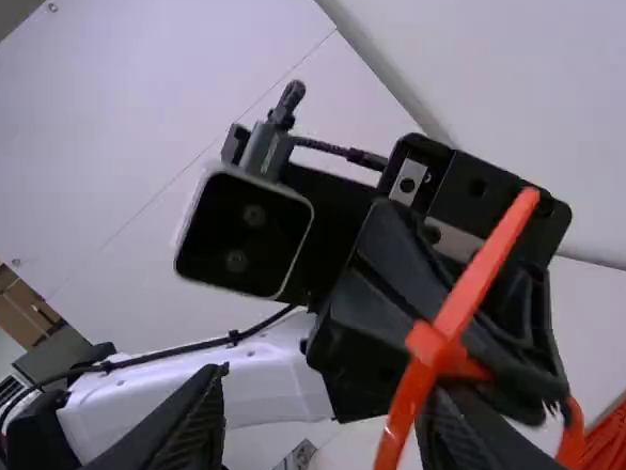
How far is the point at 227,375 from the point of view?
0.260 meters

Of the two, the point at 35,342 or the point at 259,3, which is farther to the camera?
the point at 35,342

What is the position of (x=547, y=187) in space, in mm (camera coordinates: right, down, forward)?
(397, -81, 698)

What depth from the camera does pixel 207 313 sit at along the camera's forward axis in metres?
0.833

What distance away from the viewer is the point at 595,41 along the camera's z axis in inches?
17.33

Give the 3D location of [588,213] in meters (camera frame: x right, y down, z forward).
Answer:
(0.440, -0.035, 0.656)

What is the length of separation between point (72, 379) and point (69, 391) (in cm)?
2.5

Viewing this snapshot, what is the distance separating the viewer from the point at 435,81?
0.756 m

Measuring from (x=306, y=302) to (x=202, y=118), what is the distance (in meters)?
0.700

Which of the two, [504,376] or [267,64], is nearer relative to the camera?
[504,376]

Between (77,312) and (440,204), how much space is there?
840 mm

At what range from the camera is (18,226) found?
30.83 inches

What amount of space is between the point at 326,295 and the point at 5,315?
10.032 feet

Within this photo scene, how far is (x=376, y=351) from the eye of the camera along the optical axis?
163mm

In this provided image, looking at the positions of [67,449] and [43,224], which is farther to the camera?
[43,224]

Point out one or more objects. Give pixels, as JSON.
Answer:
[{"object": "tie", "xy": [447, 328]}]

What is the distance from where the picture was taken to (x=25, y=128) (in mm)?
766

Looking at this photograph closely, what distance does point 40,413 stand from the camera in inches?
10.33
